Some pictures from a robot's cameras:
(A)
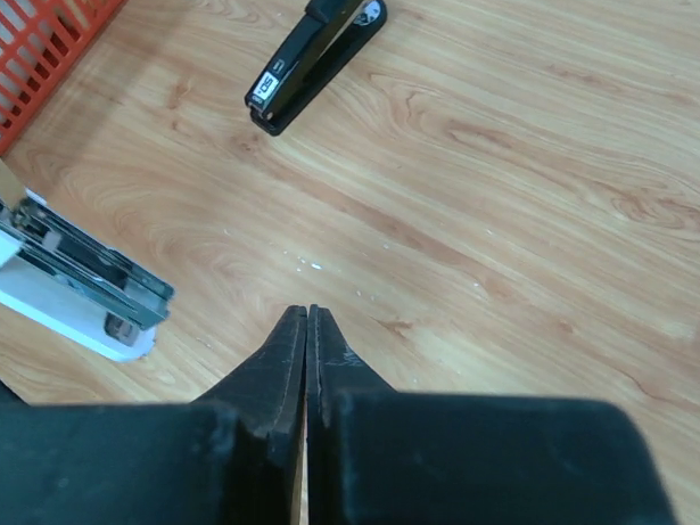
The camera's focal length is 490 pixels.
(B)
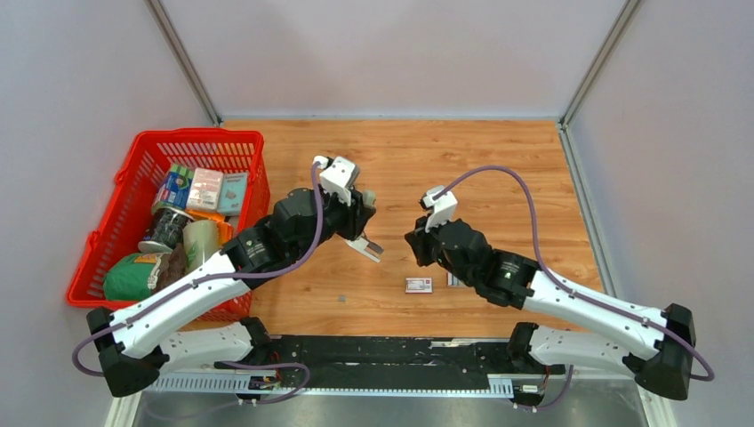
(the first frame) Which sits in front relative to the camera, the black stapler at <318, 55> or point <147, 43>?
The black stapler at <318, 55>.

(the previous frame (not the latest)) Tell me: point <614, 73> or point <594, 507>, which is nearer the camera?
Point <594, 507>.

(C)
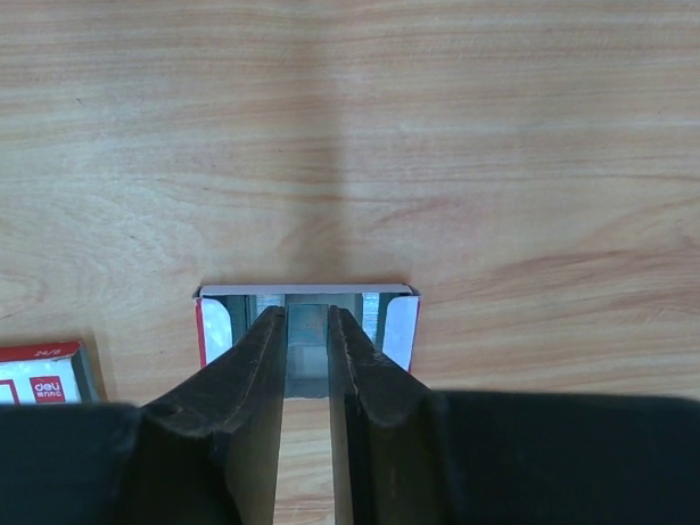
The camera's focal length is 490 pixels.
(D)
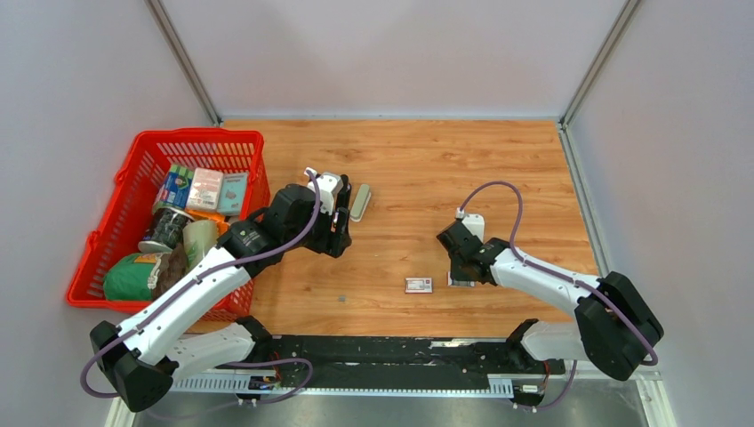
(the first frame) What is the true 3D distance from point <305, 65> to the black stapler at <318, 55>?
About 1.5 cm.

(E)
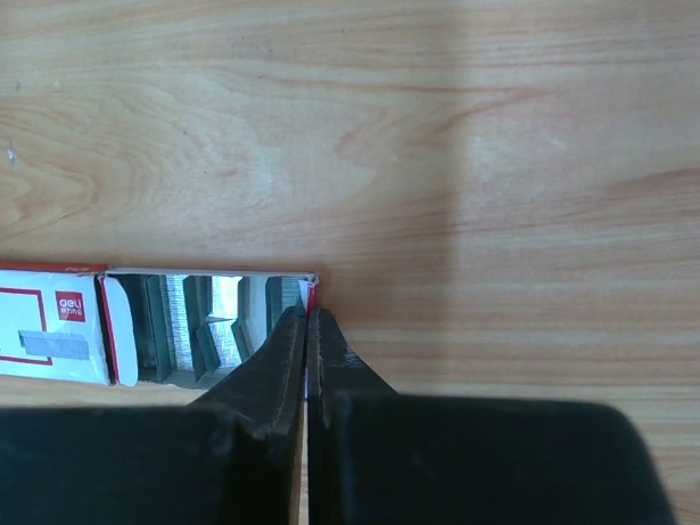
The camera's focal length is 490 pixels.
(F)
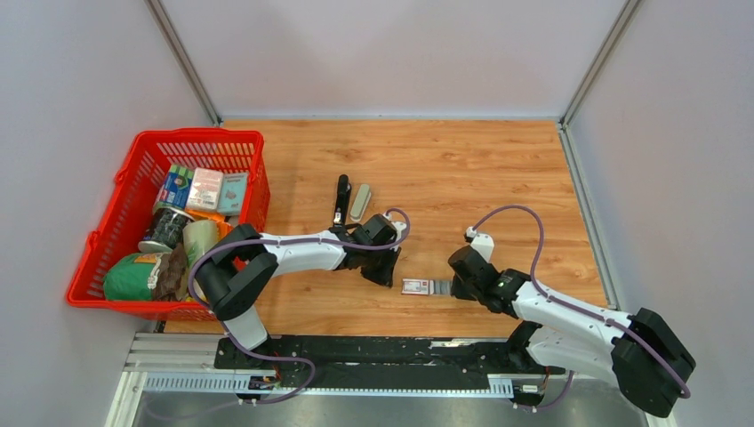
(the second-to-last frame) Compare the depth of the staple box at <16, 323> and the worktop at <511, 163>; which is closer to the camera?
The worktop.

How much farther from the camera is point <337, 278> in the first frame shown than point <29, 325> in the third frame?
21.2 cm.

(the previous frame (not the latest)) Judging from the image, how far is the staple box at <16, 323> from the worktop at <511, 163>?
About 16.2 cm.

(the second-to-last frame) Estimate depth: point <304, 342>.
About 11.3 cm.

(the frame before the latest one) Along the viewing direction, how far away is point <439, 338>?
About 14.9 cm.

